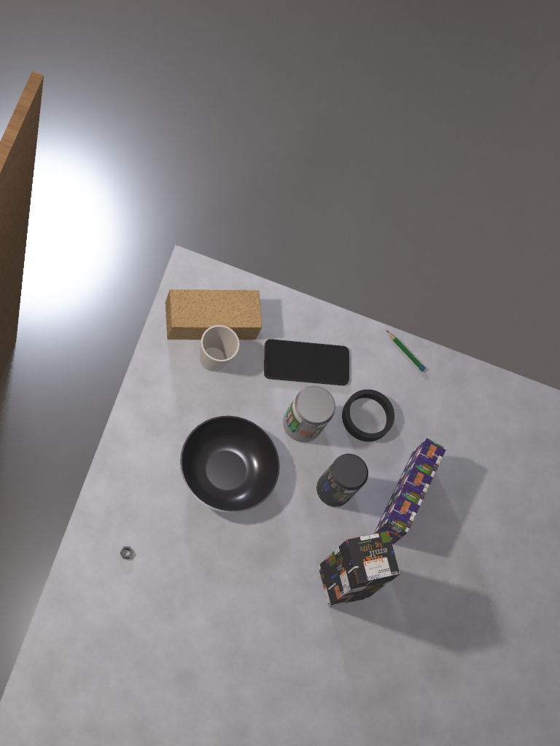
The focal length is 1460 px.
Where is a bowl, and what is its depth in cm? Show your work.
Pixel: (230, 464)
Endpoints: (180, 464), (278, 464)
Apparent size = 278 - 180 = 98 px
True size ~ 17.5 cm
Depth = focal length * true size / apparent size = 1460 * 17.5 / 98 = 260.7 cm
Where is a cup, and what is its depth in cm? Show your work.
Pixel: (218, 347)
Endpoints: (200, 362), (232, 331)
Apparent size = sqrt((232 - 200)**2 + (362 - 331)**2) = 45 px
True size ~ 8.1 cm
Depth = focal length * true size / apparent size = 1460 * 8.1 / 45 = 262.8 cm
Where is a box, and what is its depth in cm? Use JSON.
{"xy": [359, 568], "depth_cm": 237.4}
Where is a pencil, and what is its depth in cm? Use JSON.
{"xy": [407, 352], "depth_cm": 274.4}
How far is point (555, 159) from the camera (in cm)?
395.8
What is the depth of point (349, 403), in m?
2.669
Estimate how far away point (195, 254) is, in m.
2.733
